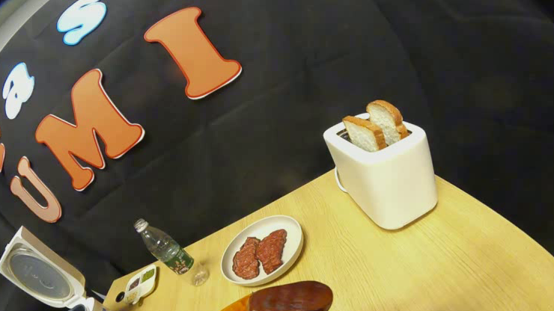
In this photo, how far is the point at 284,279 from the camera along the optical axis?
1.225 feet

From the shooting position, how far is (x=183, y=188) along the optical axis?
0.680 metres

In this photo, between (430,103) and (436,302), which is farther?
(430,103)

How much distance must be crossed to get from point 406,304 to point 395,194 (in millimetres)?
173

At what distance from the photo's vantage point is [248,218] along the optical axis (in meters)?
0.671

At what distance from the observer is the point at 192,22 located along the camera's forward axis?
0.549 meters

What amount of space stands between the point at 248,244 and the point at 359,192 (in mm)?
287

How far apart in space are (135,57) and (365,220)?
0.737m

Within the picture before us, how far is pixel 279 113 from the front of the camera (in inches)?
25.94

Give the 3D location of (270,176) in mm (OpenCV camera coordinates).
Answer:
(-19, 71, 709)

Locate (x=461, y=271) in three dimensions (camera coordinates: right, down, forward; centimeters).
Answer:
(24.4, 15.6, 20.8)

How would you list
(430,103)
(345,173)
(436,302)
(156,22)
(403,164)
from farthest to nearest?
1. (430,103)
2. (156,22)
3. (345,173)
4. (403,164)
5. (436,302)

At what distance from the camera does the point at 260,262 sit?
0.445m

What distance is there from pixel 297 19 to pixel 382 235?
63.8cm

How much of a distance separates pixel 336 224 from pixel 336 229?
0.015m

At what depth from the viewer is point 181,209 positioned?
2.292 ft

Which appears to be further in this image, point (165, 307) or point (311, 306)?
point (165, 307)

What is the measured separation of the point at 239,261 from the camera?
0.466 metres

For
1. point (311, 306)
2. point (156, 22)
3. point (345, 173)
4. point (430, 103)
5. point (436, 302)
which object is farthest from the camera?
point (430, 103)

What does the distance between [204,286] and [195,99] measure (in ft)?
1.786

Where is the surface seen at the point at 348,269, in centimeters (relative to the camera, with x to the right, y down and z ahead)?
(11.5, 19.8, 32.6)

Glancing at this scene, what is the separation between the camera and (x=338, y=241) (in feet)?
1.312

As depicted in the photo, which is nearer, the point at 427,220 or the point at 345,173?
the point at 427,220
